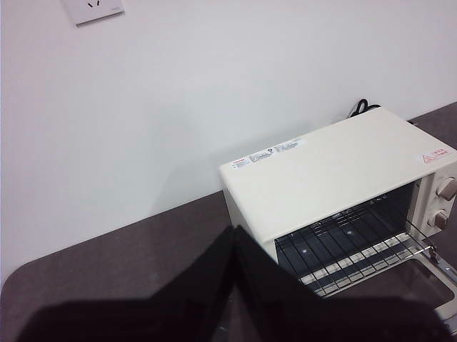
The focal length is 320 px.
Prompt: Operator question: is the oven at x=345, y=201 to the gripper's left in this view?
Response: No.

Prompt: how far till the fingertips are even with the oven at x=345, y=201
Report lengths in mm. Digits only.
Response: 331

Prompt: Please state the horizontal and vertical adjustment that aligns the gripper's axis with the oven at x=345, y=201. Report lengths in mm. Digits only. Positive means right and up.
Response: [164, -139]

